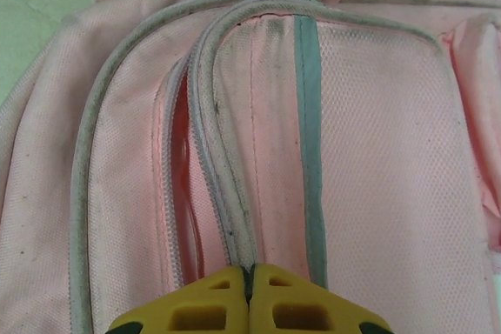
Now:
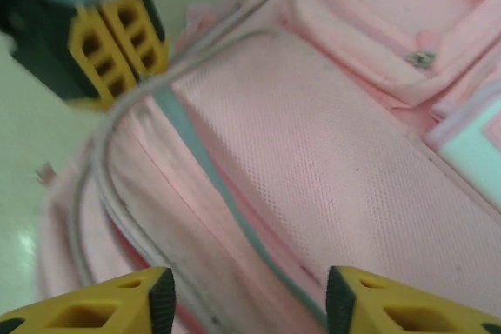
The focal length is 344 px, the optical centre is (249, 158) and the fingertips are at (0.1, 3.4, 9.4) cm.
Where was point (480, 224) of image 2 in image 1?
out of view
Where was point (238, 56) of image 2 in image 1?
[394, 45]
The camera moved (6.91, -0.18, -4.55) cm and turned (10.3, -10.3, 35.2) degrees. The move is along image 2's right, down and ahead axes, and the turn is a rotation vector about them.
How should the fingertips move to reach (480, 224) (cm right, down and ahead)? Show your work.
Match in image 1: out of view, so can't triangulate
Estimated depth ≈ 17.0 cm
Right of the camera ≈ 11.6 cm
Down from the camera ≈ 3.3 cm
From the fingertips = (right, down, depth) - fingertips = (11.6, 3.3, 17.0) - (0.1, 3.4, 9.4) = (11.5, -0.1, 7.6) cm
Would closing now pinch that exact spot? no
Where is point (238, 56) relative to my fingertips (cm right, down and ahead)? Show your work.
Match in image 1: (394, 45)
Lens distortion: small
Without the rotation = (394, 45) rotated by (-10.3, 10.3, -35.2) degrees = (379, 21)
Disparity in x = 379 - 238 = 141 px
Pixels from centre = 379 - 249 = 130 px
Depth = (focal length × move right - pixels from centre × move ahead) / disparity = (344 × 6.91 - 130 × (-4.55)) / 141 = (2377.04 - (-591.5)) / 141 = 2968.54 / 141 = 21.1 cm
Right of the camera = (x - centre x) × depth / focal length = (238 - 249) × 21.1 / 344 = -0.7 cm
Down from the camera = (y - centre y) × depth / focal length = (56 - 158) × 21.1 / 344 = -6.3 cm
From the fingertips = (right, down, depth) - fingertips = (-0.7, -6.3, 21.1) - (0.1, 3.4, 9.4) = (-0.8, -9.7, 11.7) cm
Would closing now pinch that exact spot? no
